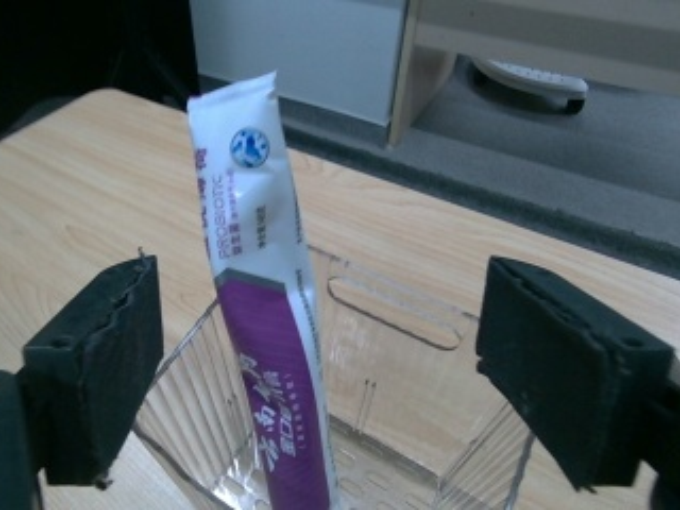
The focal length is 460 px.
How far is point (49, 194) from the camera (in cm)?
39.4
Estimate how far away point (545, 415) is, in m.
0.078
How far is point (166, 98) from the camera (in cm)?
139.1
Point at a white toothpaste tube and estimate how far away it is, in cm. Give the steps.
Pixel: (256, 241)
Endpoints: (222, 305), (314, 288)
Span in the image = √((314 - 222)² + (305 - 288)²) = 94 px
Actual span ≈ 3.6 cm
Distance from the camera = focal length · actual span / span in the image = 460 · 3.6 / 94 = 17.6 cm
